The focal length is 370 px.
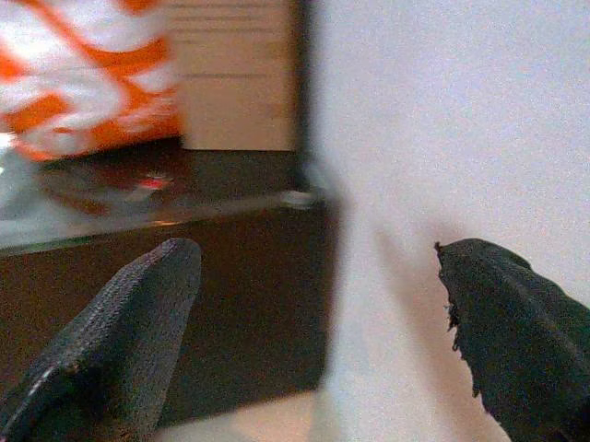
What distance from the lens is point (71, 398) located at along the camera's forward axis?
2.13 inches

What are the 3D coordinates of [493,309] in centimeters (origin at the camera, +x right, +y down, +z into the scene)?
(4.2, 2.0, 7.8)

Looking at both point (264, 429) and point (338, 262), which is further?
point (264, 429)

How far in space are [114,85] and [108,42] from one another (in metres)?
0.06

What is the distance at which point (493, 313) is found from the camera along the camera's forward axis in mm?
78

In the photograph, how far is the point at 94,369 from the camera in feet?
0.18

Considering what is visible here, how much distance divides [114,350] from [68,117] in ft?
2.01

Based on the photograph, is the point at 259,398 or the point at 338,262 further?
the point at 259,398

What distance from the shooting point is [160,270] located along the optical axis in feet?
0.26

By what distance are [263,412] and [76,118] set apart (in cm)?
68.2

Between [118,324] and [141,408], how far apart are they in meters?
0.02

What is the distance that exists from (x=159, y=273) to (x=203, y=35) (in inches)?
20.00

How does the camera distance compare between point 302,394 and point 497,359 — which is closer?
point 497,359

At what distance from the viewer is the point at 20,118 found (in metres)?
0.56

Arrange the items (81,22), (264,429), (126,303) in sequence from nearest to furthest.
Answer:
(126,303), (81,22), (264,429)

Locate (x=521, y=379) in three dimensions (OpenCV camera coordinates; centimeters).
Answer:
(4.3, 3.1, 7.1)

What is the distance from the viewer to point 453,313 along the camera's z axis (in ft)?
0.34

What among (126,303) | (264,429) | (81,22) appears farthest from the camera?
(264,429)

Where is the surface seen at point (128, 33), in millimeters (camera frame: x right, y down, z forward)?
(-228, -253, 511)

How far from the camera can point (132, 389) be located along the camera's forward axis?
0.07 meters

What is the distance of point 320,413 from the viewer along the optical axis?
0.80 meters

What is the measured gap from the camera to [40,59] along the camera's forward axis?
1.691 ft

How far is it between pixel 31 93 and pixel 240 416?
722 mm
